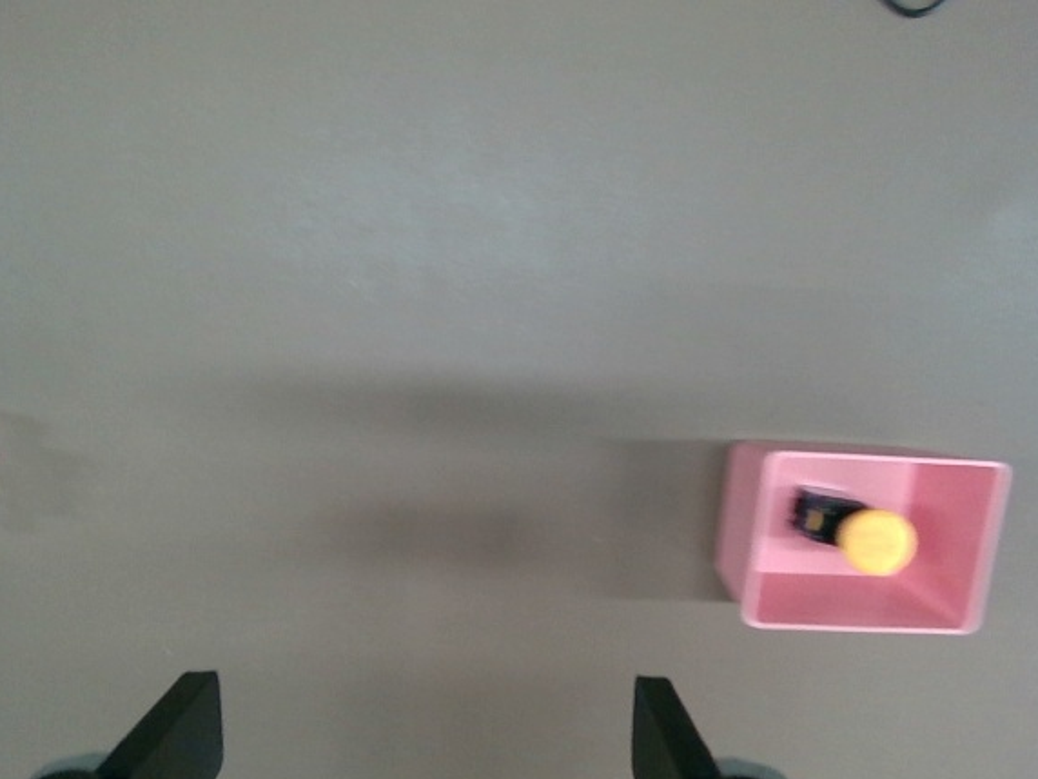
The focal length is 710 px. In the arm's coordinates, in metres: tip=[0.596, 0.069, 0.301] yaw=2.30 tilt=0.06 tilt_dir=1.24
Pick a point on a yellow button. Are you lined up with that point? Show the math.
Yellow button: pixel (877, 540)
Spot straight below the gripper: (446, 453)
Gap right in the image ≈ 0.246 m
Gap up in the image ≈ -0.040 m
Image right, in the arm's axes = (cos(yaw), sin(yaw)) = (cos(2.30), sin(2.30)) = (-0.666, 0.746)
Image up, in the arm's axes = (-sin(yaw), cos(yaw)) = (-0.746, -0.666)
Move = gap right · image right + gap up · image up = 0.246 · (-0.666, 0.746) + (-0.040) · (-0.746, -0.666) = (-0.134, 0.210) m
Goal = tip + move = (0.596, 0.069) + (-0.134, 0.210) = (0.462, 0.279) m
Distance to move = √((-0.134)² + 0.210²) = 0.249 m
Lined up (within 0.02 m)? 0.249 ≥ 0.02, so no
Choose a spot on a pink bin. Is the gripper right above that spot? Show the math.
Pink bin: pixel (792, 581)
Spot straight below the gripper: (446, 453)
Gap right in the image ≈ 0.232 m
Gap up in the image ≈ -0.091 m
Image right, in the arm's axes = (cos(yaw), sin(yaw)) = (cos(2.30), sin(2.30)) = (-0.666, 0.746)
Image up, in the arm's axes = (-sin(yaw), cos(yaw)) = (-0.746, -0.666)
Move = gap right · image right + gap up · image up = 0.232 · (-0.666, 0.746) + (-0.091) · (-0.746, -0.666) = (-0.087, 0.234) m
Goal = tip + move = (0.596, 0.069) + (-0.087, 0.234) = (0.509, 0.303) m
Distance to move = √((-0.087)² + 0.234²) = 0.250 m
Lined up (within 0.02 m)? 0.250 ≥ 0.02, so no
